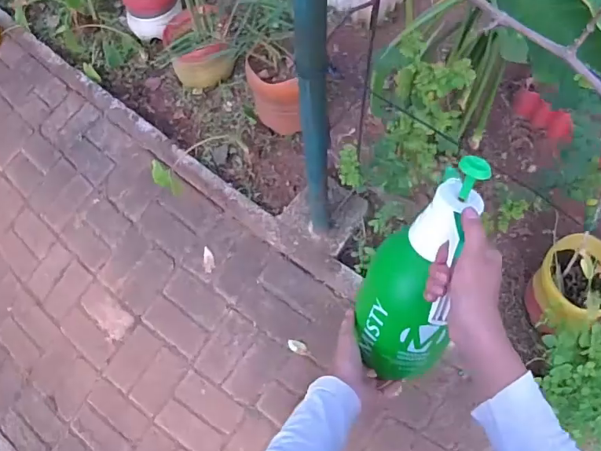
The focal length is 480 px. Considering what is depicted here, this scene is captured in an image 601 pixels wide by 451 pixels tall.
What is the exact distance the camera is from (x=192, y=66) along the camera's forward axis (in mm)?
1625

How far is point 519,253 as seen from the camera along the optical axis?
56.41 inches

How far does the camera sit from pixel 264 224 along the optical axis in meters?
1.45

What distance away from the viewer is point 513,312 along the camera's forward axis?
4.510 feet

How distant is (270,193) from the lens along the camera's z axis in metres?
1.51

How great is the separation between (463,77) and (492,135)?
1.03m

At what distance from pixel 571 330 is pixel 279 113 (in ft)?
3.78

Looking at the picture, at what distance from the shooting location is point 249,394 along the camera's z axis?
4.134 ft

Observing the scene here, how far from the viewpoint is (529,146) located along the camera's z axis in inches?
61.19

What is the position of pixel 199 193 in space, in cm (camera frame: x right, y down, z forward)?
(-31.4, -9.6, 147.8)

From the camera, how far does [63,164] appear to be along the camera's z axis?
1.57 metres

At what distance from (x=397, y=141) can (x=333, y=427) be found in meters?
0.62

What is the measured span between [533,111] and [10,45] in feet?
7.57

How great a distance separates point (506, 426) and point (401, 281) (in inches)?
8.61

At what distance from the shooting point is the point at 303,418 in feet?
1.51

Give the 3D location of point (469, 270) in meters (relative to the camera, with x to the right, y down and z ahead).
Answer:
(0.145, 0.040, 0.400)

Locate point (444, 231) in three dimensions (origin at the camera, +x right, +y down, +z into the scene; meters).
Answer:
(0.140, 0.006, 0.455)

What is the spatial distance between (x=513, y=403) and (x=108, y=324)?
1.28 metres

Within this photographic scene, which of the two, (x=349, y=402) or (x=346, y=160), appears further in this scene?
(x=346, y=160)
